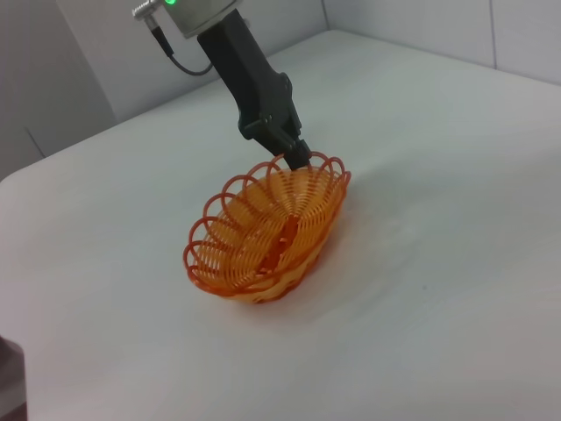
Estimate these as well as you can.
**So how far away from us is pixel (174, 308) in this picture, in m?**
0.439

**Where along the depth axis is pixel (437, 166), counting from the camera, in m?**
0.494

**What's the depth of pixel (278, 247) in this frame, in m?**
0.436

**If you measured from the camera, would pixel (343, 261) or pixel (169, 392) be closer?**
pixel (169, 392)

**Quick one: depth of pixel (333, 371), in m?**
0.340

